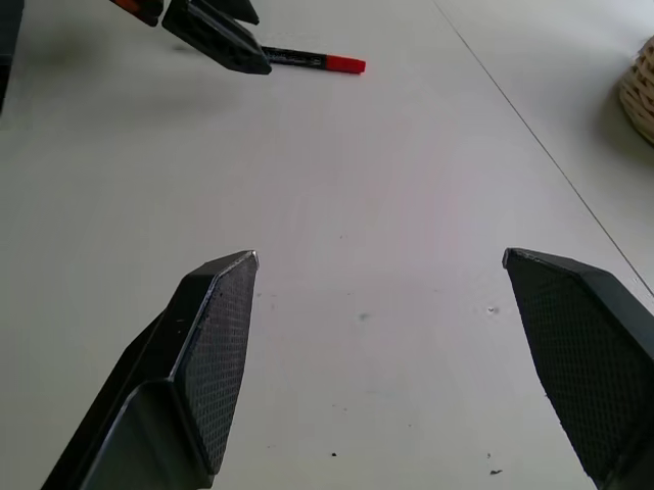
Determine the distance from pixel (212,351) to pixel (173,307). Use mm. Just the number. -> 10
I'd like the distance from the camera to pixel (597,99). Use mm. Just the number. -> 407
How far away does pixel (226,419) sit from the point where this was shot in mm? Just the number. -> 75
depth from camera for pixel (212,351)
Use mm. Just the number. -> 70
Range to pixel (232,328) in mm? Just the number. -> 81
